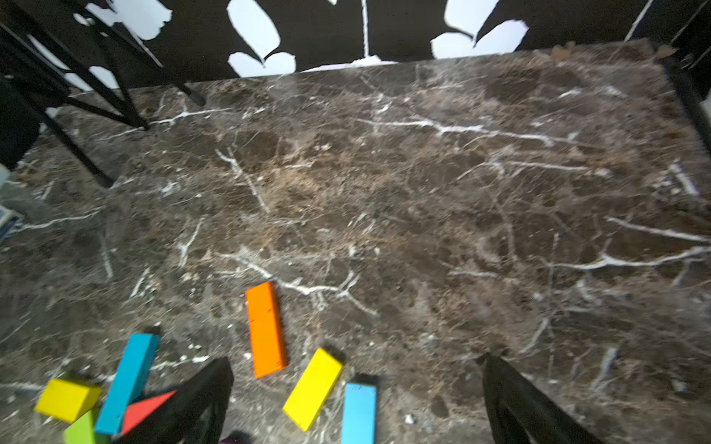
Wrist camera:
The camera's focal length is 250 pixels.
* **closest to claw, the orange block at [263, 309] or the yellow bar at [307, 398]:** yellow bar
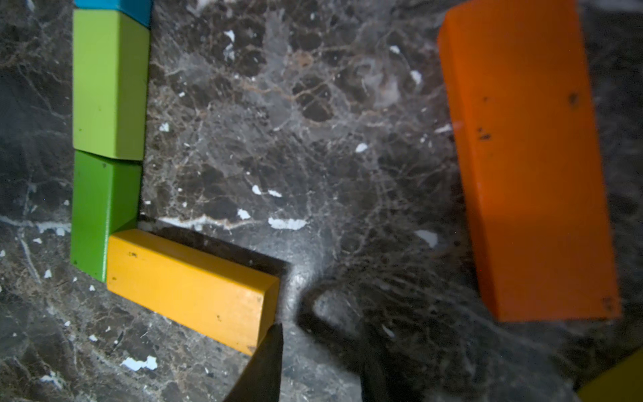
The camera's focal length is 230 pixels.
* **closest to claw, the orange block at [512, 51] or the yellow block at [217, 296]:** yellow block
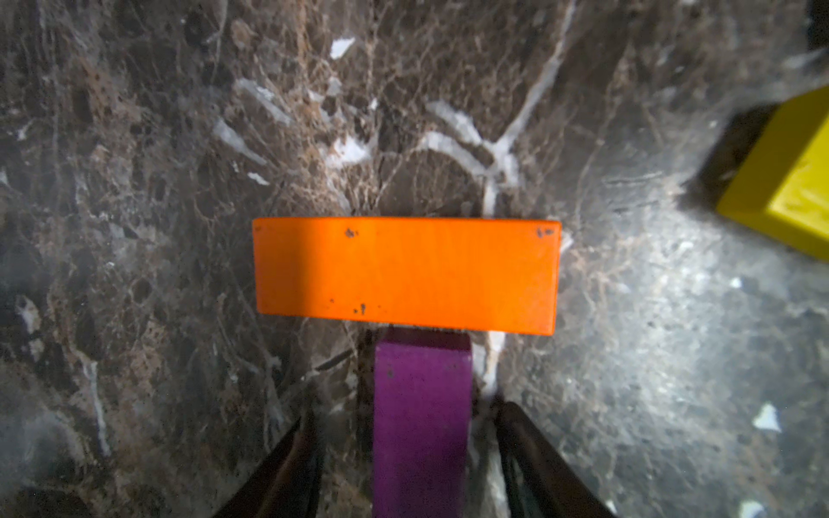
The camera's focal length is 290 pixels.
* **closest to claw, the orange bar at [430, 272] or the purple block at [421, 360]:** purple block
